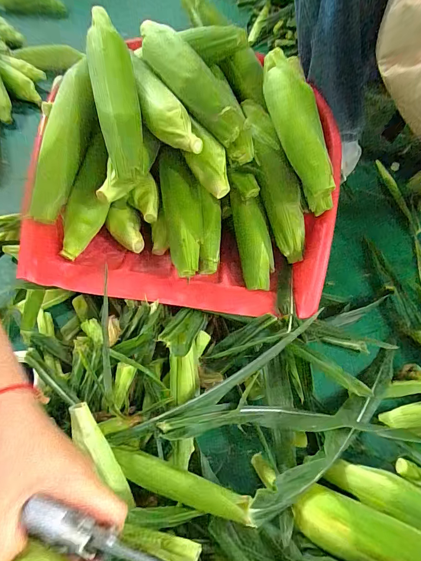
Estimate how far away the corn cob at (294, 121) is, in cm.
48.7
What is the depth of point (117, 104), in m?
0.405
